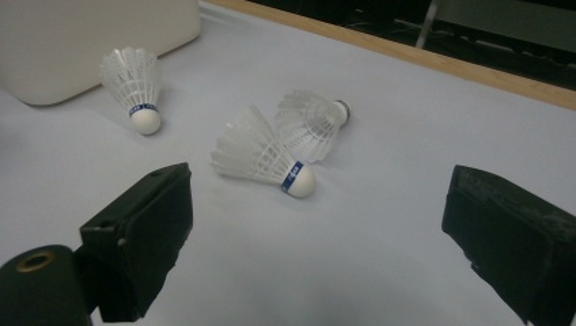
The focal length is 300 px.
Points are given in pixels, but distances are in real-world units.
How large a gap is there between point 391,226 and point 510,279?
0.171 meters

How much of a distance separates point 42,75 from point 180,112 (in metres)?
0.130

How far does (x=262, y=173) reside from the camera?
0.228 metres

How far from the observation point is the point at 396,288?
7.87 inches

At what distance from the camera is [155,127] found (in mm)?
280

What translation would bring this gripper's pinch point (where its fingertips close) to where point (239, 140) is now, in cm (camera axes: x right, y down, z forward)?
(-4.4, -2.2, 10.7)

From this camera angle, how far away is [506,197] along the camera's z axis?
0.070m

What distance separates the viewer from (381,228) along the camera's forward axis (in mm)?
232

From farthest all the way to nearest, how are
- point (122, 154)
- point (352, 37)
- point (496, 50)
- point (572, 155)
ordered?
point (496, 50), point (352, 37), point (572, 155), point (122, 154)

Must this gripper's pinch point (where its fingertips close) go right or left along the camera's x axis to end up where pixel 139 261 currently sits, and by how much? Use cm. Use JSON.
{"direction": "left", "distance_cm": 4.1}

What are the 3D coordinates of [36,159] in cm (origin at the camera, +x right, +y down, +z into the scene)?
(-22.4, -0.2, 26.1)

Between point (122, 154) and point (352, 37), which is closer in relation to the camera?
point (122, 154)

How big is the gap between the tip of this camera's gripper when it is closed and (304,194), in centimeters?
12.4

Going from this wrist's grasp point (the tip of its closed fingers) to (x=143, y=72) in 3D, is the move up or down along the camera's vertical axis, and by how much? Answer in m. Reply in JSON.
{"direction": "up", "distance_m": 0.093}

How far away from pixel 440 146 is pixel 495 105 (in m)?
0.117

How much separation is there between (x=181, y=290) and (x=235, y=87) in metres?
0.235

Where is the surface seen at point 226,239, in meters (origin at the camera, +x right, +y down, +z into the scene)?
(-0.045, 0.057, 0.218)

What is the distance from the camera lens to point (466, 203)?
0.081 metres

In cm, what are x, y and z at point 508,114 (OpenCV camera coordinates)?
(25.6, -5.5, 33.8)

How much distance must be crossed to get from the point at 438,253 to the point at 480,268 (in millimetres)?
162

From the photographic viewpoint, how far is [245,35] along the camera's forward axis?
445mm

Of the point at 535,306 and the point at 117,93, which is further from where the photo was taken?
the point at 117,93

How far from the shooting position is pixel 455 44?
1837 millimetres

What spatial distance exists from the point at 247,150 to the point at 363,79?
8.72 inches

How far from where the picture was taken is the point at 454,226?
0.281 feet

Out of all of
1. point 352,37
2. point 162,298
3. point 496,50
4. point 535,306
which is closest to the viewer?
point 535,306

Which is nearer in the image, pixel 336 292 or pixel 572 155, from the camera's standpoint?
pixel 336 292
